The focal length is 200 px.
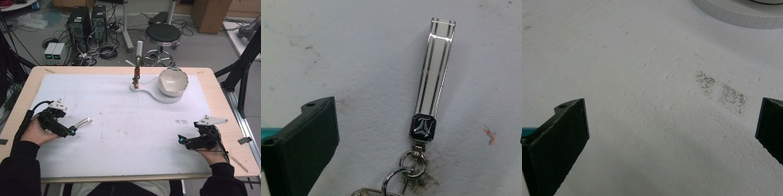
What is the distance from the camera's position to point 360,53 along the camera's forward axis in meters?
0.158

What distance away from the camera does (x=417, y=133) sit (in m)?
0.128

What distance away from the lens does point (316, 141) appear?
0.079 metres

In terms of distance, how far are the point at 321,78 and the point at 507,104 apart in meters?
0.138

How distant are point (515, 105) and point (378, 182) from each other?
109 mm

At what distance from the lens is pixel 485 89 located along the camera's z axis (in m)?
0.142

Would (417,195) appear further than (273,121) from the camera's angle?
No

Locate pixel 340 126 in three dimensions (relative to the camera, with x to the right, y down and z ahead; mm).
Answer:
(-35, 20, 142)

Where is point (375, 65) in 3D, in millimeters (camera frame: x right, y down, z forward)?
(-12, -25, 154)

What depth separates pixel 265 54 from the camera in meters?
0.164

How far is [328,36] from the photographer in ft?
0.541

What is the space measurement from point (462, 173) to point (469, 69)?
0.075m

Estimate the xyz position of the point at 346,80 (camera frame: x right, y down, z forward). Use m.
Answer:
(-0.034, -0.013, 0.152)

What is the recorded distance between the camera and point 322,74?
15.5cm

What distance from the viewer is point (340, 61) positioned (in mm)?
157

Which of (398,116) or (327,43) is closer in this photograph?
(398,116)

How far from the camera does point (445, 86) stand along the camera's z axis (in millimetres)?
145

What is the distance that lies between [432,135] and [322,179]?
7.6cm

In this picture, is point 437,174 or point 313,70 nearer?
point 437,174

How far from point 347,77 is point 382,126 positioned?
1.80 inches

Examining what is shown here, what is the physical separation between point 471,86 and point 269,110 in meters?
0.147
